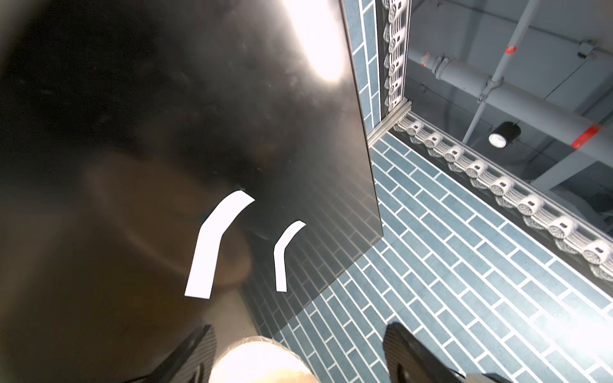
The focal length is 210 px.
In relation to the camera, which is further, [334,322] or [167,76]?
[334,322]

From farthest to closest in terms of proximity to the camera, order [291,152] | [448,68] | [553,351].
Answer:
[448,68] > [553,351] > [291,152]

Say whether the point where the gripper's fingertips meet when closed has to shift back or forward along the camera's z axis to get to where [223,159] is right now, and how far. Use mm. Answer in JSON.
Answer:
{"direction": "forward", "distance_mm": 26}

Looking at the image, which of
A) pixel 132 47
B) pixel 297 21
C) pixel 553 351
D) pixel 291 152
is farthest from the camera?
pixel 553 351

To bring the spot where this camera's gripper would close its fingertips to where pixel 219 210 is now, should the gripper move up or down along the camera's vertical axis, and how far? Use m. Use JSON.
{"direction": "up", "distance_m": 0.047}

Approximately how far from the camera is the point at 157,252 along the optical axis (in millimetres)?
139

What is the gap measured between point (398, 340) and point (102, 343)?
0.218 metres

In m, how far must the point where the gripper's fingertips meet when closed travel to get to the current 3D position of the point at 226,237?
0.097

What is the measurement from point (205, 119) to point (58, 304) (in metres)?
0.132

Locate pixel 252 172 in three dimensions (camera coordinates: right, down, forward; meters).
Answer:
(-0.031, -0.020, 0.139)

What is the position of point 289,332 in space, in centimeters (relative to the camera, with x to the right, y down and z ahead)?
(-3.4, 41.6, 75.3)

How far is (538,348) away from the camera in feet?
1.693

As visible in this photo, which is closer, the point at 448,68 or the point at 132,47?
the point at 132,47

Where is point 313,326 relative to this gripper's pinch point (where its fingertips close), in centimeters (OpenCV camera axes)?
(4.8, 33.3, 63.3)

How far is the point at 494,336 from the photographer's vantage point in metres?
0.551

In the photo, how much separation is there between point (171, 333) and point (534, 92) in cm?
315.0

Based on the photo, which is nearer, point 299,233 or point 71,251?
point 71,251

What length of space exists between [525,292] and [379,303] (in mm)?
362

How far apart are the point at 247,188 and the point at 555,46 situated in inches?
113.09

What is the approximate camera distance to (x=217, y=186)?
0.132 metres

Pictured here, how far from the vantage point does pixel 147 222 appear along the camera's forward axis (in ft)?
0.396

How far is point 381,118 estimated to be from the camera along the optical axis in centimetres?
77.2

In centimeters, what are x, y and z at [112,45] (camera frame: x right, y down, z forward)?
(-6.1, -5.0, 7.1)

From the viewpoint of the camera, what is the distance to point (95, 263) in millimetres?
119

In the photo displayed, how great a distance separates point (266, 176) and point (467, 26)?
3.027 m

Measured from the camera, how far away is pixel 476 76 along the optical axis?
1.705 m

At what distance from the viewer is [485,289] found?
1.907 feet
